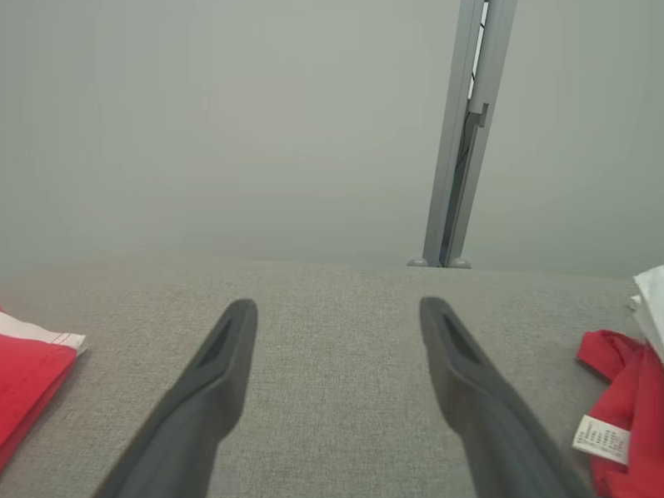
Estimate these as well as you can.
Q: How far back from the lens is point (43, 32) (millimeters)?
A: ~591 mm
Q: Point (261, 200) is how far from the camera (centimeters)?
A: ~69.0 cm
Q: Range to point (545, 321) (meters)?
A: ~0.330 m
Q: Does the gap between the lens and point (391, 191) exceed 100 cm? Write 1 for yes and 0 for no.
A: 0
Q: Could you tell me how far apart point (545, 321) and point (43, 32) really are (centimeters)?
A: ~73.5 cm
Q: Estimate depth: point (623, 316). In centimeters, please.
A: ~34.6 cm
